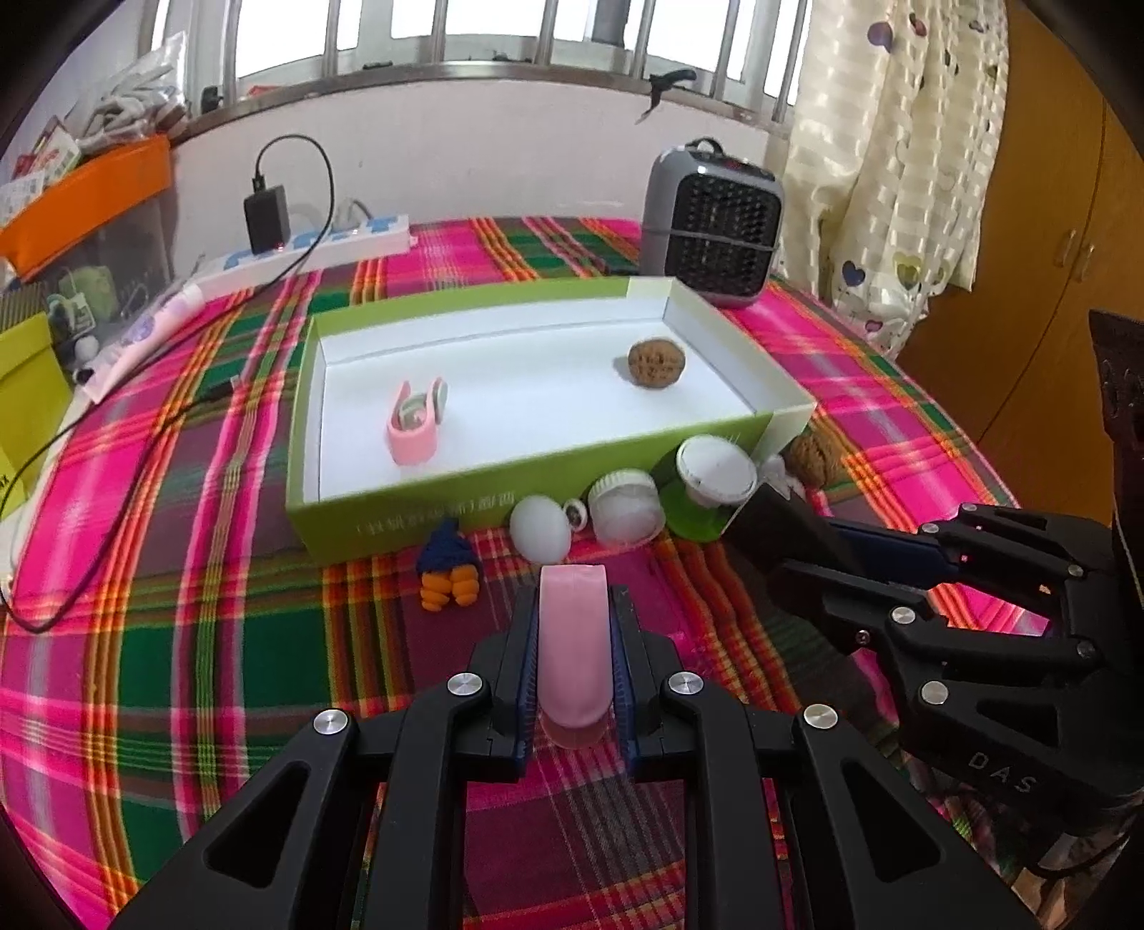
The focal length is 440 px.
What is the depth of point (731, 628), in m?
0.15
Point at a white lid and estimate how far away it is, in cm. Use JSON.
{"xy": [717, 469], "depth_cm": 16.4}
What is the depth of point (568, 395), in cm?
23.2
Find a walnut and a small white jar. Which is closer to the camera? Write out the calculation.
Walnut: at (656, 363), depth ~ 22.9 cm
Small white jar: at (628, 505), depth ~ 15.8 cm
Comparison: 15.8 < 22.9
Answer: small white jar
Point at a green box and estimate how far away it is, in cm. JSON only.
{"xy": [458, 501], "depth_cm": 14.9}
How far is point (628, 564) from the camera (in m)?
0.17
